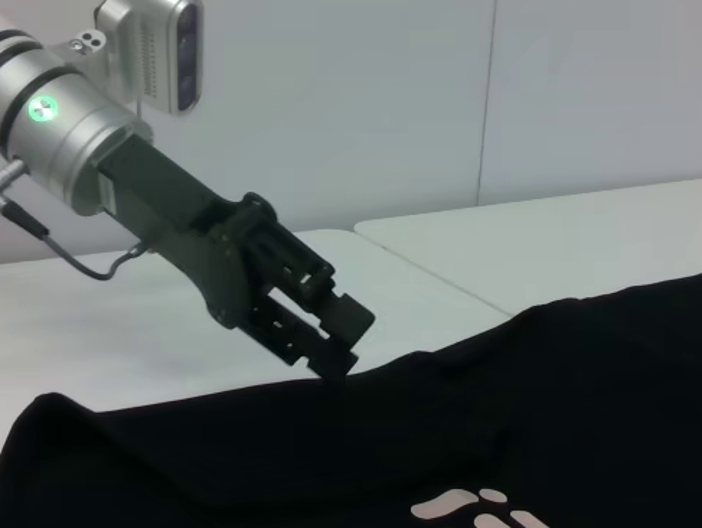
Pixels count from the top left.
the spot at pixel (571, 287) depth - 752 mm
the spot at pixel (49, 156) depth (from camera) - 469 mm
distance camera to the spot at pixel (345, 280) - 753 mm
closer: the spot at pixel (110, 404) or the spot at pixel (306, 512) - The spot at pixel (306, 512)
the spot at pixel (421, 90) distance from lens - 922 mm
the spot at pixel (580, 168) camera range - 1063 mm
